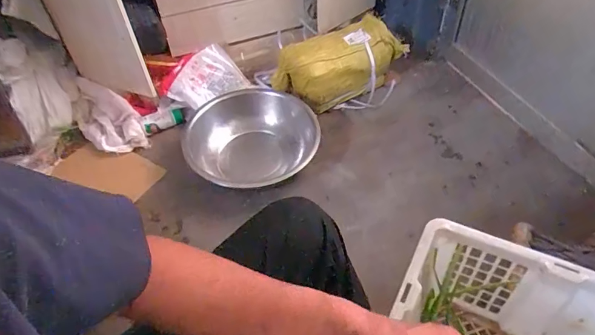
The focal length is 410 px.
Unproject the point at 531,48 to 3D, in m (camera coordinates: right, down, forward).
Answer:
(0.700, -0.357, 1.226)

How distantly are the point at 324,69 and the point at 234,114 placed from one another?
30.4 centimetres

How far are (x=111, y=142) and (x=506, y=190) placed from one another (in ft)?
3.698

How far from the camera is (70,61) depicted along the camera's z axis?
3.957 feet

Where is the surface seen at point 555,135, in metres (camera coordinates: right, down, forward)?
(0.728, -0.090, 1.153)

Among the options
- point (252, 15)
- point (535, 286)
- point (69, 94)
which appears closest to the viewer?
point (535, 286)

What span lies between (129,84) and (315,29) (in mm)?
660

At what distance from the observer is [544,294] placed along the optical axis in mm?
498

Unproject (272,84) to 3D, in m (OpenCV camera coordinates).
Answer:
(-0.086, -0.287, 1.408)

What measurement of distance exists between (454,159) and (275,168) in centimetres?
52.2

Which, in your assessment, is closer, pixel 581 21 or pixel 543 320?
pixel 543 320

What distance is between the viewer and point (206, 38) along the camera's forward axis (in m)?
1.354

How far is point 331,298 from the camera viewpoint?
36.9 centimetres

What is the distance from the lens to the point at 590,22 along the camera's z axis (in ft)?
3.439

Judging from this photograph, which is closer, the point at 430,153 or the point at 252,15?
the point at 430,153

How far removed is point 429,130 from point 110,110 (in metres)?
0.968

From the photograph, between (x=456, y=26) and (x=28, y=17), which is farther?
(x=456, y=26)

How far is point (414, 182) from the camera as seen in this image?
1.128 metres

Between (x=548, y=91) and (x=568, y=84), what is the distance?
0.213 ft

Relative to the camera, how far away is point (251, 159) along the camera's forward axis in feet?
3.931

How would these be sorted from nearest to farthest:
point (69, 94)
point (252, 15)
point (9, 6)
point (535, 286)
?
point (535, 286), point (9, 6), point (69, 94), point (252, 15)

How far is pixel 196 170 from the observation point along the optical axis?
41.61 inches

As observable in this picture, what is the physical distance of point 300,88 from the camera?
49.84 inches
